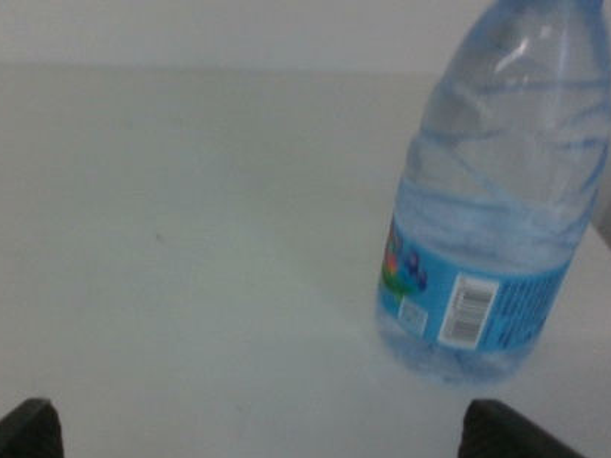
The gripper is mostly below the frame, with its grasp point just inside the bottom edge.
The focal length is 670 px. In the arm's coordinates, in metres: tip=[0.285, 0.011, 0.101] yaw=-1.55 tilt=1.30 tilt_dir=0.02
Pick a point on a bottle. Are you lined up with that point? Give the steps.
Bottle: at (508, 152)
Going straight down, the gripper lands: below the picture
Error right in the picture ≈ 0.078 m
Error up in the picture ≈ 0.109 m
Picture right, in the arm's axes = (cos(yaw), sin(yaw)) = (cos(-1.55), sin(-1.55)) = (0.021, -1.000)
Picture up, in the arm's axes = (-sin(yaw), cos(yaw)) = (1.000, 0.021)
Move = error right × picture right + error up × picture up = 0.078 × (0.021, -1.000) + 0.109 × (1.000, 0.021) = (0.111, -0.076) m
Goal = tip + move = (0.285, 0.011) + (0.111, -0.076) = (0.396, -0.065) m
Length of the move = √(0.111² + (-0.076)²) = 0.135 m
Lined up (within 0.02 m)? 0.135 ≥ 0.02, so no
